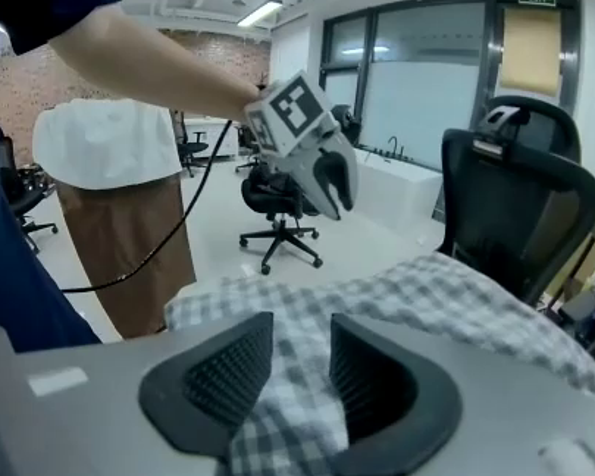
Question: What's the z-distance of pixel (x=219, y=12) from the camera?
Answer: 2.54 m

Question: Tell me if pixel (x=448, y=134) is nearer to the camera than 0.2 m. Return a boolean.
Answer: False

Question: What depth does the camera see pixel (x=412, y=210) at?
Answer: 2.05 m

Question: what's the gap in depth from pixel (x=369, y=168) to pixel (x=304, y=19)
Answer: 0.46 m

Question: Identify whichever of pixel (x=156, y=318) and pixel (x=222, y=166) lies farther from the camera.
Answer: Pixel (x=222, y=166)

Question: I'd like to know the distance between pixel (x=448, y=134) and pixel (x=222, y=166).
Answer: 3.75 m

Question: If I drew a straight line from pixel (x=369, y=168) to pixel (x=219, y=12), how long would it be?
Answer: 3.76 m

